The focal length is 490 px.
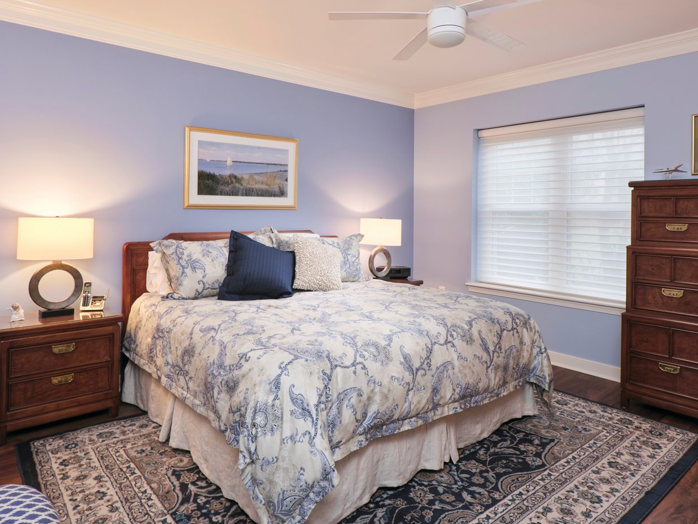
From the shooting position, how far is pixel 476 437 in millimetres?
2763

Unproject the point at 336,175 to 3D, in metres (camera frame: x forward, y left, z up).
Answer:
(4.75, 0.13, 0.83)

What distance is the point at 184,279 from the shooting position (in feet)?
10.5

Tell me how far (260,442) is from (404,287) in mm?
2159

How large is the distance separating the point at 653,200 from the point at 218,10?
120 inches

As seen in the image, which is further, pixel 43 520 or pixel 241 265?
pixel 241 265

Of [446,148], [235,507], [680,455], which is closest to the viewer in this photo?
[235,507]

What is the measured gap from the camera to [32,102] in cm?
311

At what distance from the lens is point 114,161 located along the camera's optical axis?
344cm

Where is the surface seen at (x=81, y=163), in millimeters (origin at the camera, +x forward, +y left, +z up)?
(3304, 1802, 660)

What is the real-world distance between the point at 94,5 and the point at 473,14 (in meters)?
2.33

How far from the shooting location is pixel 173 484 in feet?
7.57

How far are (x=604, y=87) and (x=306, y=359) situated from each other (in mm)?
3470

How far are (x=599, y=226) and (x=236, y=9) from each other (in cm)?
324

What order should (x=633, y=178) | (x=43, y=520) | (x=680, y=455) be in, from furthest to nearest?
(x=633, y=178), (x=680, y=455), (x=43, y=520)

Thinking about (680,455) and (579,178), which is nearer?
(680,455)

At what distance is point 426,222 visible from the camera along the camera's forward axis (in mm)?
5354

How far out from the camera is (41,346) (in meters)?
2.78

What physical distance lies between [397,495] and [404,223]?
3.51m

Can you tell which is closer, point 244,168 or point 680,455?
point 680,455

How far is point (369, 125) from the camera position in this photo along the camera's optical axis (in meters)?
4.99

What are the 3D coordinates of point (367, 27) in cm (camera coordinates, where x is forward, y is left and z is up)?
(340, -13, 160)

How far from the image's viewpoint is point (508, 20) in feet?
10.8
